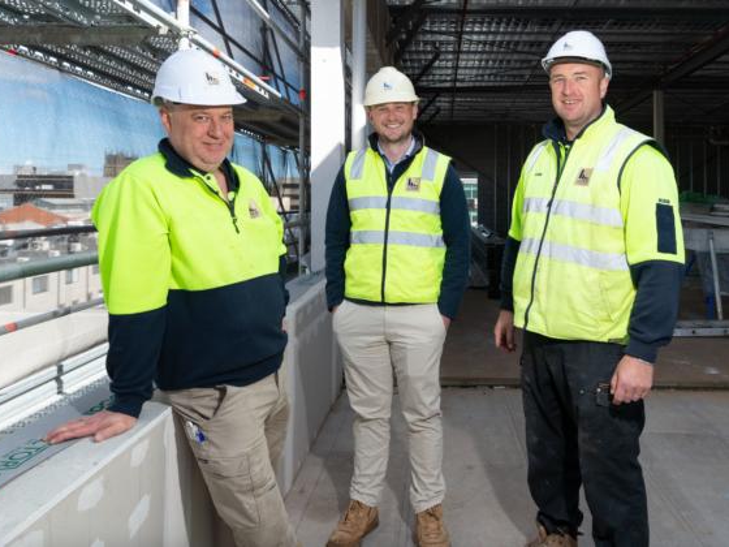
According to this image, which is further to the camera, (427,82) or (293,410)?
(427,82)

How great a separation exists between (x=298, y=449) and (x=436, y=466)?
1005mm

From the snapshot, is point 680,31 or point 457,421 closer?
point 457,421

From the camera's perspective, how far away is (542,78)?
16.1m

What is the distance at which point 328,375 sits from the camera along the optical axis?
4786 mm

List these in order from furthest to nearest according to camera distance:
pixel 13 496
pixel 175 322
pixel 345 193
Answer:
pixel 345 193, pixel 175 322, pixel 13 496

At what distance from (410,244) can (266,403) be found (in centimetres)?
106

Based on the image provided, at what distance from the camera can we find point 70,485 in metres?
1.52

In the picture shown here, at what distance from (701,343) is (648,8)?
5.93 metres

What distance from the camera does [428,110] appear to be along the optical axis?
21830 millimetres

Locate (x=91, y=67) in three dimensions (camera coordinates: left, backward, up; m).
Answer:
(1.38, -3.50, 1.05)

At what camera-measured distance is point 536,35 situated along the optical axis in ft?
40.2

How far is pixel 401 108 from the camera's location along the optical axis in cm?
294

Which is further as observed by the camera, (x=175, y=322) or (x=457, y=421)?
(x=457, y=421)

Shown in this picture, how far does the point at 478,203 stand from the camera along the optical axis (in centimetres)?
2543

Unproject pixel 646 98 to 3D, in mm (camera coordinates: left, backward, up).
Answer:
(-7251, -17940, 4505)

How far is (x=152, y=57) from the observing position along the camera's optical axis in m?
3.96

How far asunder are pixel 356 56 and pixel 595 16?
6.08 metres

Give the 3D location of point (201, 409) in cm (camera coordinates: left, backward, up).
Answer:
(49, -207, -41)

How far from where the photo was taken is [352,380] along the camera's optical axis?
10.2 ft

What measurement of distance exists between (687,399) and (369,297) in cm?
330

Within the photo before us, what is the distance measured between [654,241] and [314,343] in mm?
2328

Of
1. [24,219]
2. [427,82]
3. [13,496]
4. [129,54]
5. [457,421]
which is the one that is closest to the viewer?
[13,496]
